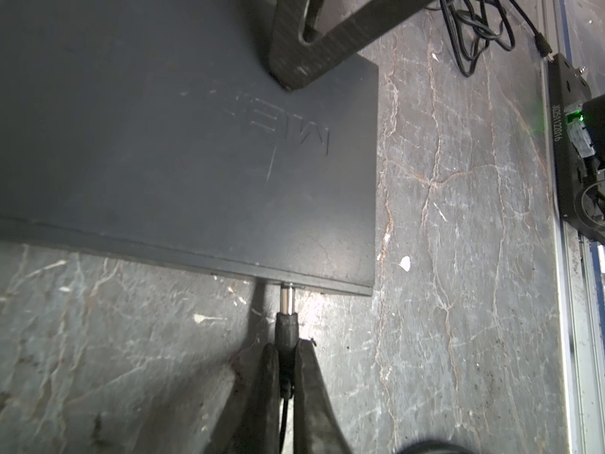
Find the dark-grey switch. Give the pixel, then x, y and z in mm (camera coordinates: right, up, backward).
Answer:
(161, 157), at (-44, 20, -75)

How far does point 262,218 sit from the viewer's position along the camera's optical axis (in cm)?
8.6

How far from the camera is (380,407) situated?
119mm

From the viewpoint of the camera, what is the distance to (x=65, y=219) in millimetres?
60

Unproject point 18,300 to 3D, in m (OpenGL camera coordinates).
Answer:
(-0.083, -0.020, -0.070)

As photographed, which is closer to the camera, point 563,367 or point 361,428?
point 361,428

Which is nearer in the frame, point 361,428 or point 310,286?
point 310,286

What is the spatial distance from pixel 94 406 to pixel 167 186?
0.07 m

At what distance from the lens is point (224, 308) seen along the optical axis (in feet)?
0.31

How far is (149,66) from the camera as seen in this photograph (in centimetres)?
7.9

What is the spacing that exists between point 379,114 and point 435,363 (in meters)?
0.13

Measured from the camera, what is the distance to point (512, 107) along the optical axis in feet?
0.79

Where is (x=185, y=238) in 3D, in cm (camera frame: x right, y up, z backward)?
(-3.4, -0.3, -7.3)

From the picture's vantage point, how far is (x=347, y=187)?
0.11 meters

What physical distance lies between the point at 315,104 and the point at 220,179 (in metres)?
0.05

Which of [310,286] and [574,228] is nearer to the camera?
[310,286]

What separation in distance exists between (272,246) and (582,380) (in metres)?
0.26

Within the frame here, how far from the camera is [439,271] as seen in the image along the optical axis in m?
0.15
